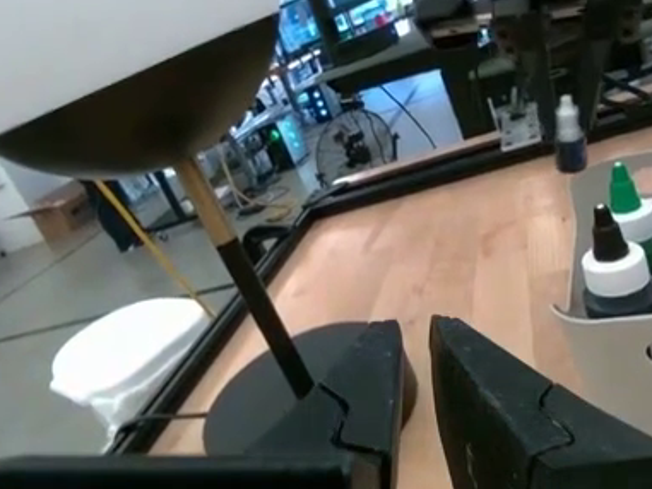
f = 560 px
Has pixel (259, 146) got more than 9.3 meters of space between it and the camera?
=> No
